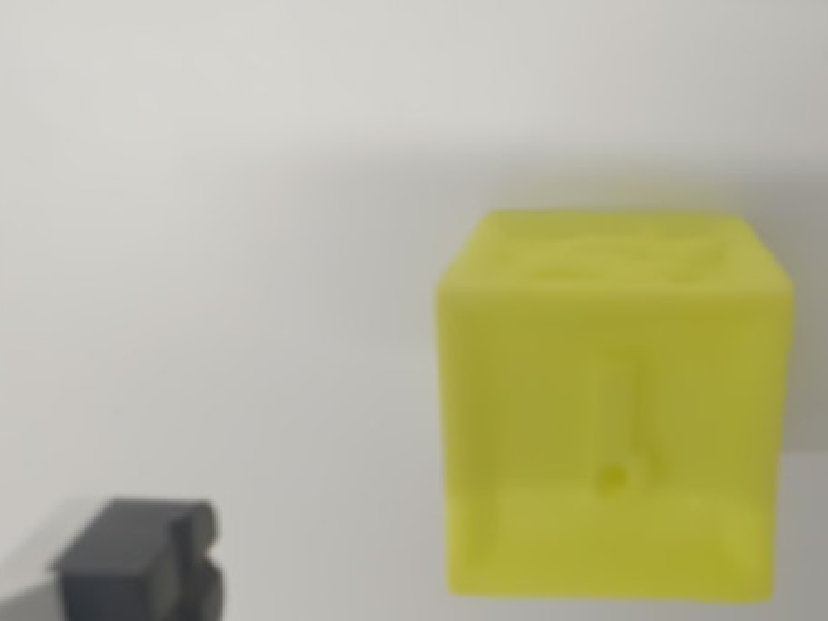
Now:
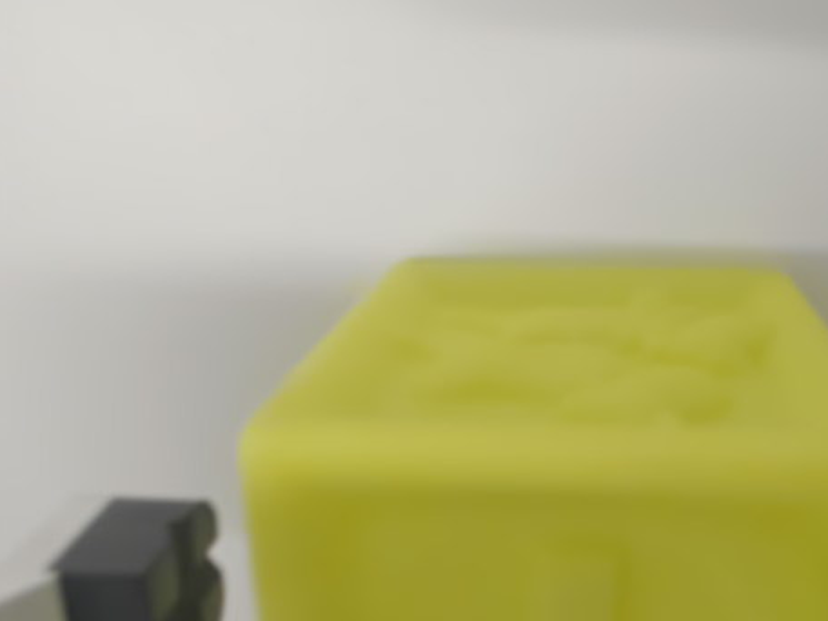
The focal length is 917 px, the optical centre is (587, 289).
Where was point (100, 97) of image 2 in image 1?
[293, 105]
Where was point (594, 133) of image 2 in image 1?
[615, 123]
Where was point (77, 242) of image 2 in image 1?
[273, 201]
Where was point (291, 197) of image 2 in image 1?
[416, 169]
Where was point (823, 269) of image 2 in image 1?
[767, 212]
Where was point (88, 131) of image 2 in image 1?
[284, 127]
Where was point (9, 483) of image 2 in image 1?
[219, 369]
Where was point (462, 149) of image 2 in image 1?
[528, 136]
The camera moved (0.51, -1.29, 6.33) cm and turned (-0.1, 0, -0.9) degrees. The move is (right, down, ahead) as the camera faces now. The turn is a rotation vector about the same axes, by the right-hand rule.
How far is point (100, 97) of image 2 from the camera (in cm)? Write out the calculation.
Same point in image 1: (293, 105)
Lens distortion: small
With the camera's turn undone = (293, 105) rotated by (0.1, 0, 0.9) degrees = (296, 99)
Disparity in x = 296 - 100 = 196 px
Pixels from centre = 296 - 587 = -291 px
Depth = (focal length * move right - pixels from centre * move ahead) / disparity = (917 * 0.51 - (-291) * 6.33) / 196 = (467.67 - (-1842.03)) / 196 = 2309.7 / 196 = 11.8 cm
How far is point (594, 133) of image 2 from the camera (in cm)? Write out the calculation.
Same point in image 1: (615, 123)
Lens distortion: small
With the camera's turn undone = (615, 123) rotated by (0.1, 0, 0.9) degrees = (618, 122)
Disparity in x = 618 - 594 = 24 px
Pixels from centre = 618 - 587 = 31 px
Depth = (focal length * move right - pixels from centre * move ahead) / disparity = (917 * 0.51 - 31 * 6.33) / 24 = (467.67 - 196.23) / 24 = 271.44 / 24 = 11.3 cm
